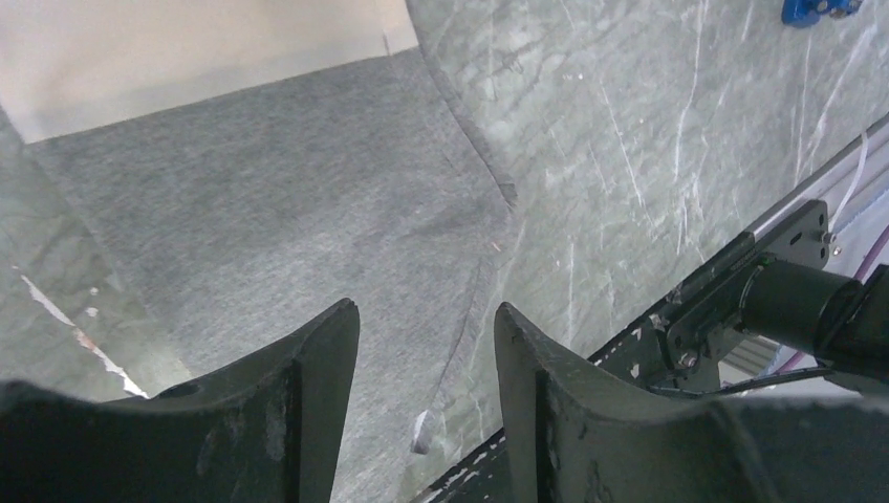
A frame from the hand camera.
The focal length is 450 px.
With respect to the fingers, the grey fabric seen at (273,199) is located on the left.
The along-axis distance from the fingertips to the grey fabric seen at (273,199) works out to 6 centimeters.
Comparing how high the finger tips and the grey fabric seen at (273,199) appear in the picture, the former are lower.
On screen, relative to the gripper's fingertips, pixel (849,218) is higher.
